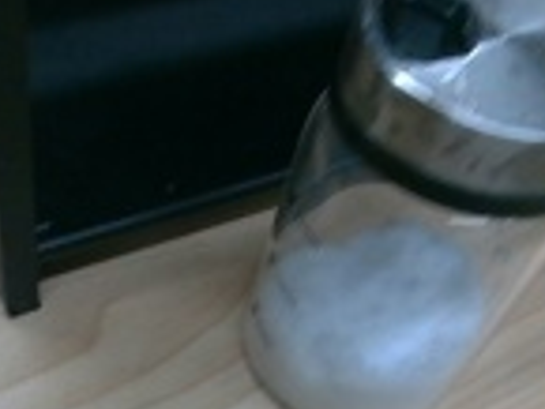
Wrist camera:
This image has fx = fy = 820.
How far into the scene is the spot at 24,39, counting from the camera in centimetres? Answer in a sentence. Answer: Judging by eye, the spot at 24,39 is 15.0 cm from the camera.
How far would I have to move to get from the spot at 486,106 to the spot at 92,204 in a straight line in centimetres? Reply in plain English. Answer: Straight-line distance, the spot at 486,106 to the spot at 92,204: 12.9 cm.
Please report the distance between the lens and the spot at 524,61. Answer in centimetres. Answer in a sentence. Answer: The camera sees the spot at 524,61 at a depth of 15.1 cm.
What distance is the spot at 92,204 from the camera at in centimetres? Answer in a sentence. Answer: From where the picture was taken, the spot at 92,204 is about 23.5 cm away.
